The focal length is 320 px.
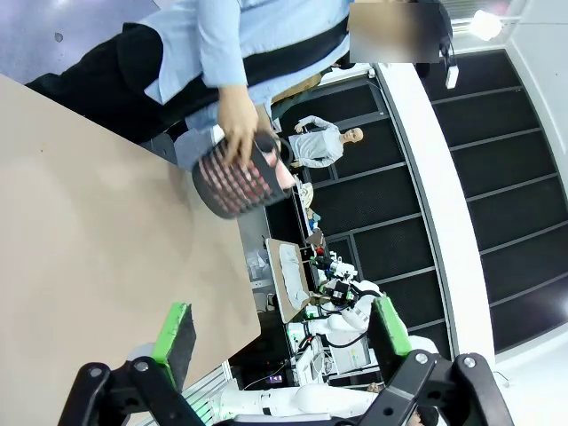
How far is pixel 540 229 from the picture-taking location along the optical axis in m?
3.833

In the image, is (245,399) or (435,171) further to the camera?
(435,171)

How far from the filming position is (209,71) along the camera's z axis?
0.607m

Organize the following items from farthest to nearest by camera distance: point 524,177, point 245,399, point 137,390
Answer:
1. point 524,177
2. point 245,399
3. point 137,390

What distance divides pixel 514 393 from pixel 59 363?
15.306 ft

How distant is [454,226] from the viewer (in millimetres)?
4268

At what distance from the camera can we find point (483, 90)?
4.212 meters

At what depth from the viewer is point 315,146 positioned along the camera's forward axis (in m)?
3.179

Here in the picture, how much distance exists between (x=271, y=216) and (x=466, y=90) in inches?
147.59

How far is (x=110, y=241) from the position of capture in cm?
55.9

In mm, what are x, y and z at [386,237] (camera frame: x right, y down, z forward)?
(1580, 293, 4741)

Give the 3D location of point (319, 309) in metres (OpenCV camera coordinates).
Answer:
(0.339, 0.837, 2.868)

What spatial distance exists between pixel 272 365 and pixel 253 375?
29.6 cm

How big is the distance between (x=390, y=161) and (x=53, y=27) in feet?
15.283

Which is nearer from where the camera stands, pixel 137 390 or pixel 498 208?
pixel 137 390

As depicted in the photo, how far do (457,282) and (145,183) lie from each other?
4.601 m

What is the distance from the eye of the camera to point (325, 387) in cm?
98.8

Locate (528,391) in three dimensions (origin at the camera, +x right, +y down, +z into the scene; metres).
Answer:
(3.165, 2.238, 2.815)

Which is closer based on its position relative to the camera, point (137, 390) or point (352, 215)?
point (137, 390)

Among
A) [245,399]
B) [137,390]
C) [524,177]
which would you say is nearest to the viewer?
[137,390]

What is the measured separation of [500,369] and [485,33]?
15.662 feet

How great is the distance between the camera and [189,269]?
83.8 cm

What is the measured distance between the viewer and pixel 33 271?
0.365 m
